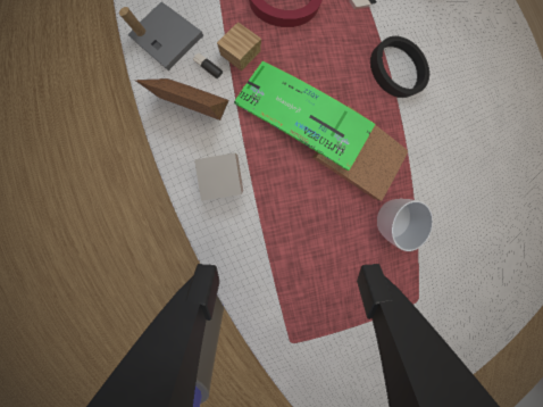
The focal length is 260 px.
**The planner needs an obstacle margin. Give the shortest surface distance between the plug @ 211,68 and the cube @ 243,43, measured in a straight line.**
1.6 cm.

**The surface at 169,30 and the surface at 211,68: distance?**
9.1 cm.

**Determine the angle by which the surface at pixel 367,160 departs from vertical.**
90°.

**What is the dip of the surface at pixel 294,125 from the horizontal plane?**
11°.

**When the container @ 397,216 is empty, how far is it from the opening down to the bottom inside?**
5.0 cm.

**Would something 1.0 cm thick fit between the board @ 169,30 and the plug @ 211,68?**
Yes.

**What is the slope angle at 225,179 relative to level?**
0°.

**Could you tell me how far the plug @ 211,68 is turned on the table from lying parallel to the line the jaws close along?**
39°.

